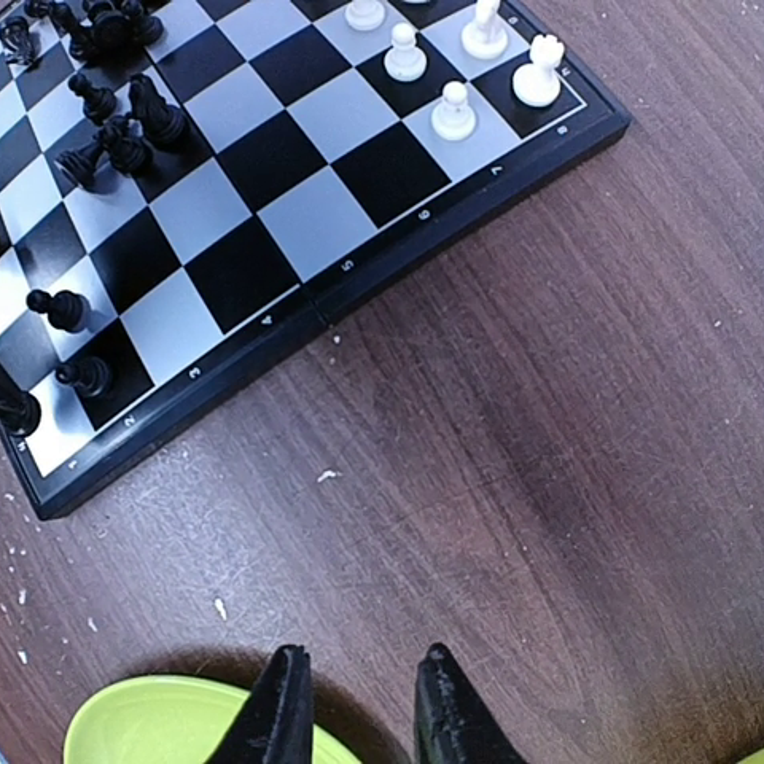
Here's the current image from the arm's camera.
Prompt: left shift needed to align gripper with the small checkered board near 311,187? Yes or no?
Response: Yes.

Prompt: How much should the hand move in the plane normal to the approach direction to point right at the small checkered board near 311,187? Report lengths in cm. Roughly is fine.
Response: You'd move 2 cm to the left and 8 cm up.

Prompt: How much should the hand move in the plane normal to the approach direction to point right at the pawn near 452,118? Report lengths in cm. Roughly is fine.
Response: To center the pawn near 452,118 on the tool axis, the gripper moves 3 cm to the right and 10 cm up.

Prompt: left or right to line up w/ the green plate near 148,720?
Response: For the green plate near 148,720, it's left.

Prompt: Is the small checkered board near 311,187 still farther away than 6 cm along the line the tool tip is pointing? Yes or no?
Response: Yes.

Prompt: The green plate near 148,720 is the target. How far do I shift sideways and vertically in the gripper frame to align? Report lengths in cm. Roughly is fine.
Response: Aligning the claw with the green plate near 148,720 in the end effector's frame takes 9 cm to the left and 12 cm down.

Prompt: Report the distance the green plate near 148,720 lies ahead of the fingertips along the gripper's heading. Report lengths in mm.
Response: Roughly 49 mm ahead of the tips.

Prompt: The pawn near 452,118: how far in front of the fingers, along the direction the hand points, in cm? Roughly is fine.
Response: Looks like 13 cm.

